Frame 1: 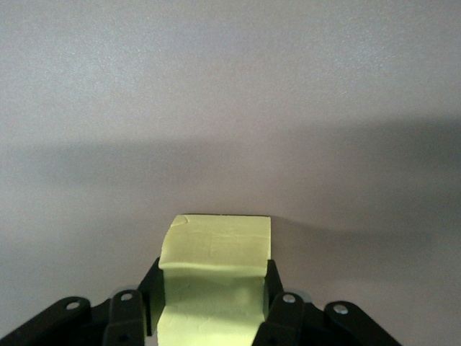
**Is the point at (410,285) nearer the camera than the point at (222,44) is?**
Nope

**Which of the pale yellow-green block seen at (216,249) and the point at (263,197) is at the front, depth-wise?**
the pale yellow-green block seen at (216,249)

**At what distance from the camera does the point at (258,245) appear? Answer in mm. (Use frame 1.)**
Approximately 157 millimeters.

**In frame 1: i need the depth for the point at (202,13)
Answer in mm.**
It's 161 millimeters away.

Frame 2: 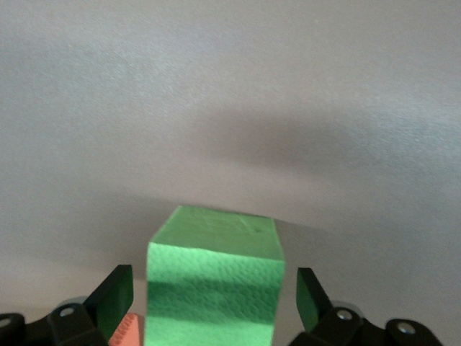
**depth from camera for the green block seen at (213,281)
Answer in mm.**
Depth: 125 millimeters.

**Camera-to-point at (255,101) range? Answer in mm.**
Somewhere near 162 millimeters.

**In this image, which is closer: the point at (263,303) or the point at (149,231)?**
It's the point at (263,303).

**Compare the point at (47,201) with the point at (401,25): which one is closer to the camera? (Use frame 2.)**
Pretty sure it's the point at (401,25).

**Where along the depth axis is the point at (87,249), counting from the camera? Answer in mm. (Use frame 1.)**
I'd estimate 212 millimeters.

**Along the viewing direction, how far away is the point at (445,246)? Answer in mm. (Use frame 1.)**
182 millimeters.

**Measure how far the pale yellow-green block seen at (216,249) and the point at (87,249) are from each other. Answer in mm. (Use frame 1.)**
120 millimeters or so.

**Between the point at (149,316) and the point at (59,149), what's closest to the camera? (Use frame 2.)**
The point at (149,316) sits closer.

